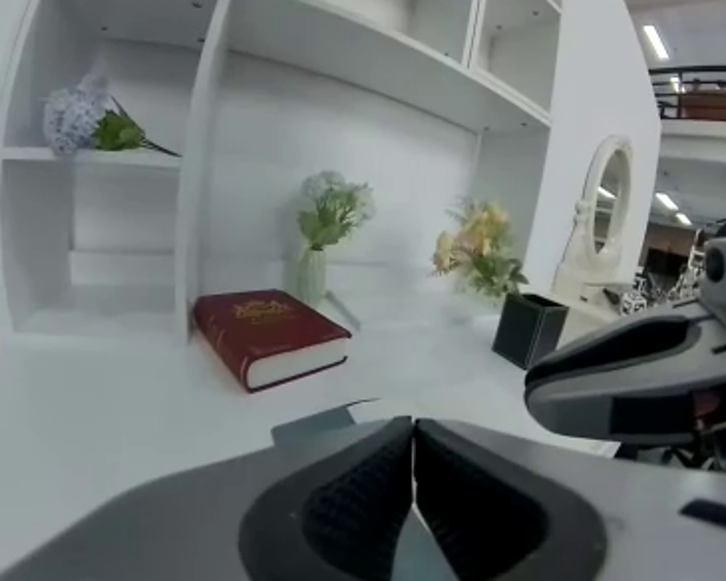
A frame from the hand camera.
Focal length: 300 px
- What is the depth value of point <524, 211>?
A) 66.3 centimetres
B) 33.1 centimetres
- A)
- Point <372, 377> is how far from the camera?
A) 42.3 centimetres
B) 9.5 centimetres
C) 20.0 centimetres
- A)
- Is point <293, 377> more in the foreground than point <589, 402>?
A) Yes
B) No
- B)
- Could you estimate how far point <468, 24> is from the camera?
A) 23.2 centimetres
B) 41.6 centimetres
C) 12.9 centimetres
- B)
